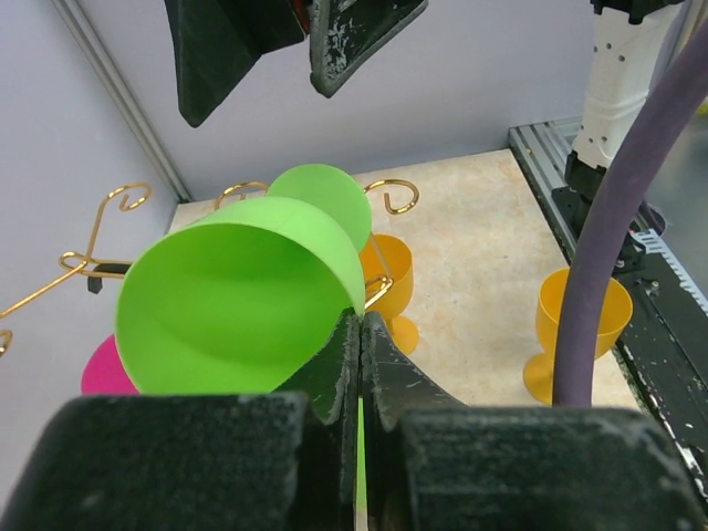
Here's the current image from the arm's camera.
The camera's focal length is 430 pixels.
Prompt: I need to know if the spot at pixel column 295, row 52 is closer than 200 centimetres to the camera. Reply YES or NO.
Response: YES

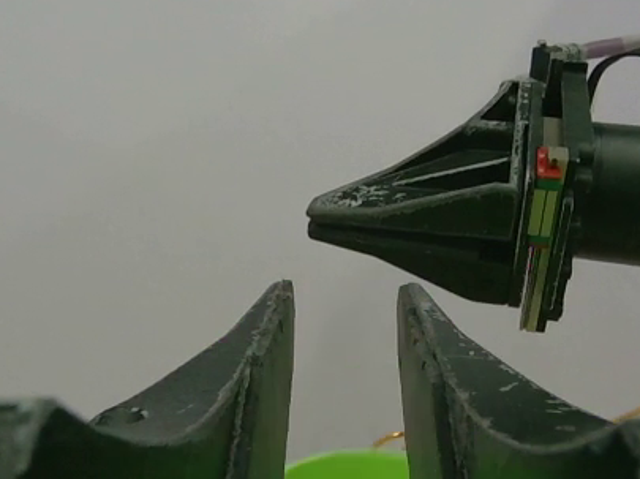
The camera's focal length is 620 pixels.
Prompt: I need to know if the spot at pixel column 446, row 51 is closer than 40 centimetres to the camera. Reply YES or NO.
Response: NO

